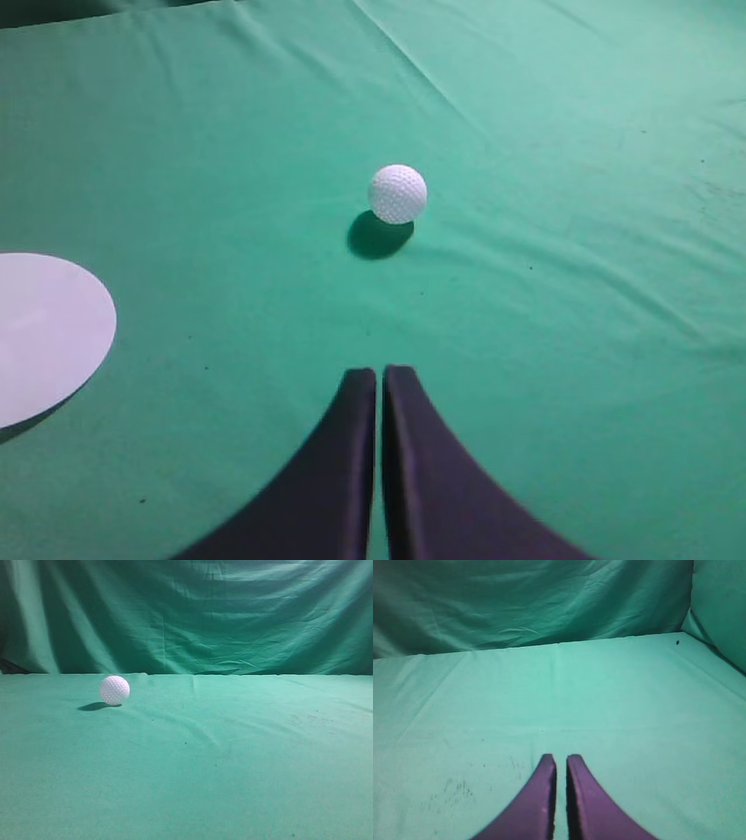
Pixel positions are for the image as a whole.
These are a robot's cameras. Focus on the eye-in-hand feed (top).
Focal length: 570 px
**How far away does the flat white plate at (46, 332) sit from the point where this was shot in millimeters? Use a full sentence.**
From the viewpoint of this photo, the flat white plate at (46, 332) is 316 mm away.

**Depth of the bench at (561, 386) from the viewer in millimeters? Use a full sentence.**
The estimated depth of the bench at (561, 386) from the camera is 315 mm.

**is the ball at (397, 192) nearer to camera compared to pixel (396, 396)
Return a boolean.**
false

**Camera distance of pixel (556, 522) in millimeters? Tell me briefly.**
The photo places pixel (556, 522) at a depth of 265 mm.

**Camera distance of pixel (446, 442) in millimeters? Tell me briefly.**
The scene depth at pixel (446, 442) is 87 mm.

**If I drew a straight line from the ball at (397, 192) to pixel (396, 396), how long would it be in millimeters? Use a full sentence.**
A string stretched from the ball at (397, 192) to pixel (396, 396) would measure 275 mm.

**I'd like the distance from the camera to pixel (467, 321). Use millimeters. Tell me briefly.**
Measured from the camera, pixel (467, 321) is 342 mm away.

